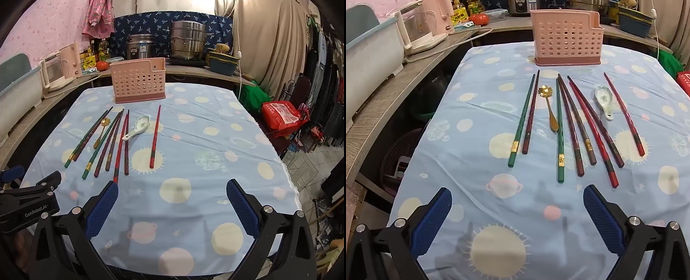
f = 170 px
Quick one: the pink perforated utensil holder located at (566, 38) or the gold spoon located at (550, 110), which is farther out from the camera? The pink perforated utensil holder
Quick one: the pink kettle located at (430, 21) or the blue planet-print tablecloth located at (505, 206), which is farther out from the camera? The pink kettle
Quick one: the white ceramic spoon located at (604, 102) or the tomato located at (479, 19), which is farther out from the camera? The tomato
